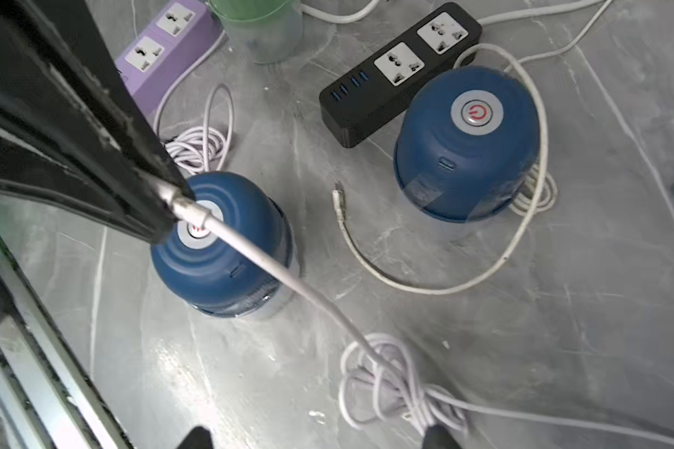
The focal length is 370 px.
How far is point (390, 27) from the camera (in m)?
0.391
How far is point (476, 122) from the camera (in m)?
0.217
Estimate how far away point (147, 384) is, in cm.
31.8
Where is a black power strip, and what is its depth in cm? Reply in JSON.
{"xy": [364, 99], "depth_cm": 33.4}
